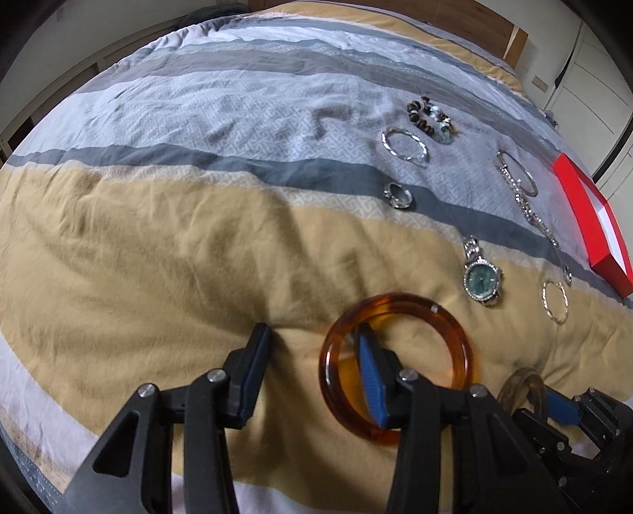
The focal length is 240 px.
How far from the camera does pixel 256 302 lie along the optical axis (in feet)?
0.342

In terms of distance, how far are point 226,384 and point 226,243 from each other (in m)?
0.069

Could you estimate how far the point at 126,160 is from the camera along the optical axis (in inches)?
5.43

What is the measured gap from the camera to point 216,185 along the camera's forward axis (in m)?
0.132

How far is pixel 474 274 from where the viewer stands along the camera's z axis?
0.120m

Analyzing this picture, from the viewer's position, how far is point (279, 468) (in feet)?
0.241

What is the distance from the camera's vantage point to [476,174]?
16.6cm

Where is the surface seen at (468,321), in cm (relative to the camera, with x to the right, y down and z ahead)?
(8.3, 2.9, 10.8)

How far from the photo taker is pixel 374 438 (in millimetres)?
79

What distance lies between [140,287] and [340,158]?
0.471ft

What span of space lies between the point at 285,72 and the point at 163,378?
326mm

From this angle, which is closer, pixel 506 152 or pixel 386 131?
pixel 386 131

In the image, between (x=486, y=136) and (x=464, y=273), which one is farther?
(x=486, y=136)

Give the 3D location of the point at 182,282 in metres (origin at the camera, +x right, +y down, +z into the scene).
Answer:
(-0.063, 0.008, 0.105)

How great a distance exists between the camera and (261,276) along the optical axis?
109 mm

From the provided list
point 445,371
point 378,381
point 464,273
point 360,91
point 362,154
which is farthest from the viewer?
point 360,91

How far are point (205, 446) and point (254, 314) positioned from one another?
0.203 ft
